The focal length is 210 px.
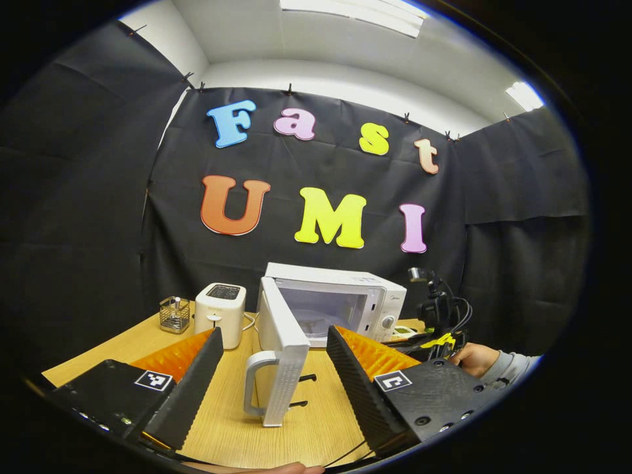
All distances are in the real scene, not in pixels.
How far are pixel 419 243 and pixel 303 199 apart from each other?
64.6 cm

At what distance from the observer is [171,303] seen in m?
0.455

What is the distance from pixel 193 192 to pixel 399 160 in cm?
107.7

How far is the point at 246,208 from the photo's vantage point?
857 millimetres

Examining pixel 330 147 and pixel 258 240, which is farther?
pixel 330 147

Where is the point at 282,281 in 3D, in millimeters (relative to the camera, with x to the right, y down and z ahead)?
(-76, 118, 478)

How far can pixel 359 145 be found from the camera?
3.350 ft

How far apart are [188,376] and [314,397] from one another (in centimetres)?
36.3

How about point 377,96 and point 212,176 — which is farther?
point 377,96

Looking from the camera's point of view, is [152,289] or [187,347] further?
[152,289]

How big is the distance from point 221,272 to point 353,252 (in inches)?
23.19

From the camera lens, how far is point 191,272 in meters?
0.762

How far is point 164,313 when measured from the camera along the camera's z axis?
0.427 meters

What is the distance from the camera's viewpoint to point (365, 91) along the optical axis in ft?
3.612

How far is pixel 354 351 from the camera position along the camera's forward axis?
4.30 inches

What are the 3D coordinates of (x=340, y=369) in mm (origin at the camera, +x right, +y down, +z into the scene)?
(20, 95, 110)

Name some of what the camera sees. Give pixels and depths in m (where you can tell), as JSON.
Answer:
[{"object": "wooden table", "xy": [316, 421]}, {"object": "toaster", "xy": [220, 313], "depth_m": 0.420}, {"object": "microwave", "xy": [345, 299]}, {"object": "wire basket", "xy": [174, 315]}]

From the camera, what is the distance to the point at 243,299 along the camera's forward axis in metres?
0.510
